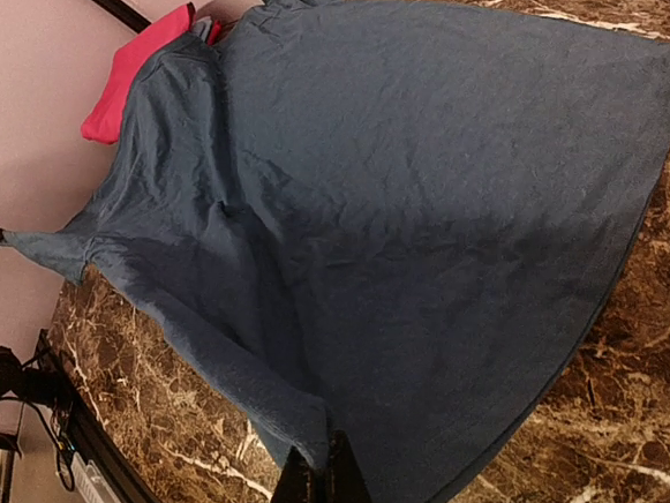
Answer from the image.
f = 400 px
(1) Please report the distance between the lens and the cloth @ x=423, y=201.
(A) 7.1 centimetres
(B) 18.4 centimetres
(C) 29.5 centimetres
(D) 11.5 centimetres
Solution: C
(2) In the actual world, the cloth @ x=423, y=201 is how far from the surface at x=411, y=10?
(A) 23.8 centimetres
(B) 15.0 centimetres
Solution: A
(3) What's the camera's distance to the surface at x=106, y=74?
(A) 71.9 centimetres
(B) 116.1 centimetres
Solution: A
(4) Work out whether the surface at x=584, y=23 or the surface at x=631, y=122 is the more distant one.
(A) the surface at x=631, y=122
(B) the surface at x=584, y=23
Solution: B
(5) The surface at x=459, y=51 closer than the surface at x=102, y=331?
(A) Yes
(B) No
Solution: A
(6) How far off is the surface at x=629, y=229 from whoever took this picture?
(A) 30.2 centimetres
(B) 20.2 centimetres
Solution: B
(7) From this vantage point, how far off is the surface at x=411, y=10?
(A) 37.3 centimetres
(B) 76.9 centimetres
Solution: A
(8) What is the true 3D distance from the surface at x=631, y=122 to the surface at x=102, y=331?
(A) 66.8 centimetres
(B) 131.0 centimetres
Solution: A
